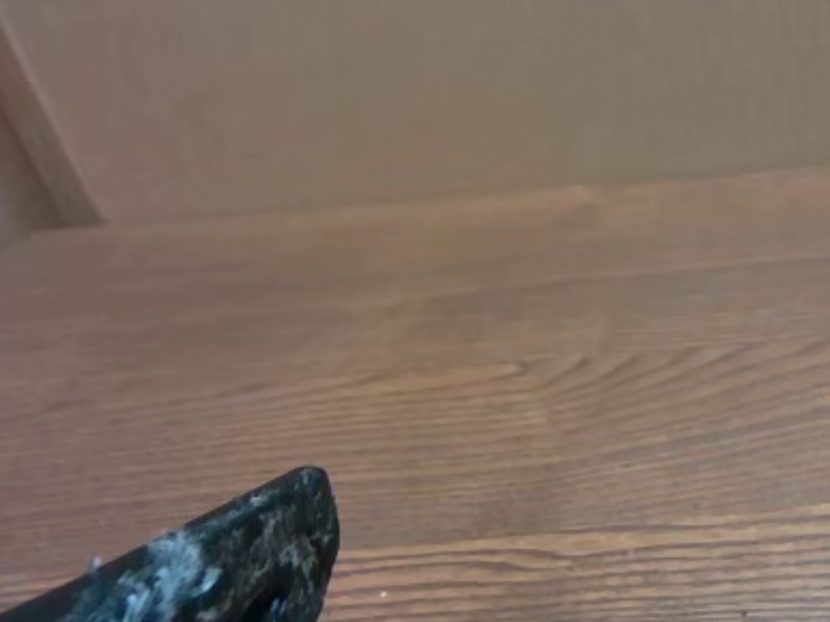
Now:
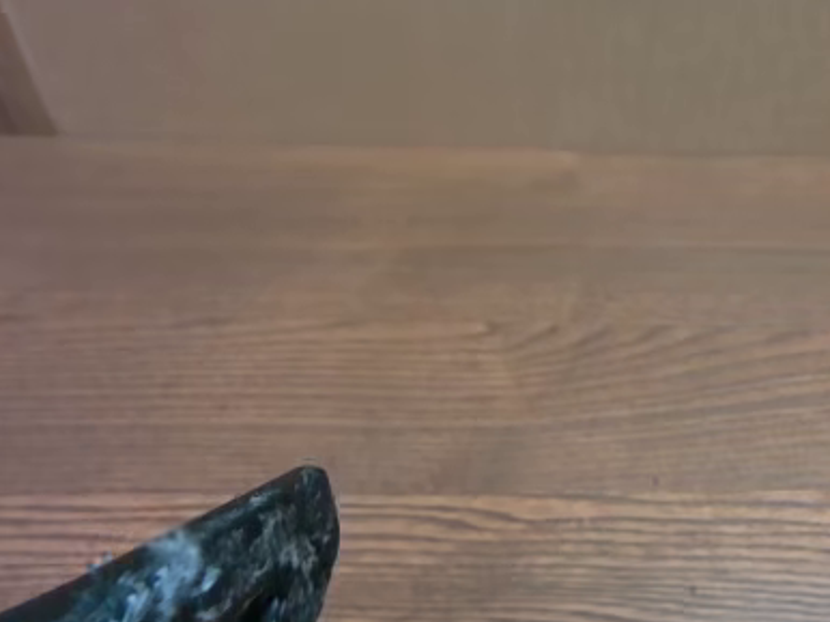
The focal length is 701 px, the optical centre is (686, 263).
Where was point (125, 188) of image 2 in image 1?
[166, 267]
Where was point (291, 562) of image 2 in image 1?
on the gripper
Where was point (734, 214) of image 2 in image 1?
[754, 228]
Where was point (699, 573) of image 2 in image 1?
[750, 596]
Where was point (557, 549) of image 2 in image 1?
[604, 584]
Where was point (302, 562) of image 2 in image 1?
on the gripper
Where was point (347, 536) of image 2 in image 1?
[396, 588]
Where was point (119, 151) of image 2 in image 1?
[158, 233]
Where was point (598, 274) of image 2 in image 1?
[624, 303]
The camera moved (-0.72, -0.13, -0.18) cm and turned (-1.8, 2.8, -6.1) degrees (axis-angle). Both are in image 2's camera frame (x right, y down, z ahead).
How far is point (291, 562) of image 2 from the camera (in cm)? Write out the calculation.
Same point in image 1: it moves with the camera, so can't triangulate
Estimated depth ≈ 8.5 cm
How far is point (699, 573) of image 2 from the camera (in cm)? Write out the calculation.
Same point in image 1: (750, 596)
Lens distortion: small
Without the rotation = (750, 596) rotated by (1.8, -2.8, 6.1) degrees = (681, 572)
Shift in x = 681 - 699 = -18 px
Pixels from centre = 681 - 686 = -5 px
Depth = (focal length · move right - pixels from centre · move ahead) / shift = (701 · (-0.72) - (-5) · (-0.18)) / (-18) = (-504.72 - 0.9) / (-18) = -505.62 / (-18) = 28.1 cm
